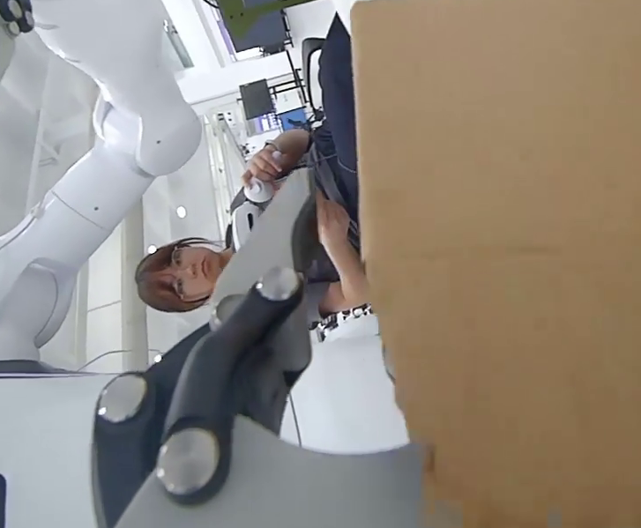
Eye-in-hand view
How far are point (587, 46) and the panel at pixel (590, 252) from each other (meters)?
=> 0.046 m
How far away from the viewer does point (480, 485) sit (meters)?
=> 0.052 m
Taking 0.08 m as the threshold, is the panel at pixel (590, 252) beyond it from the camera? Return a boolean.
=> False
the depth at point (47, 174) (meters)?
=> 5.198 m
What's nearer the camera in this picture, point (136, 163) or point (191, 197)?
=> Point (136, 163)
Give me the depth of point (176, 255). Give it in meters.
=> 1.099 m
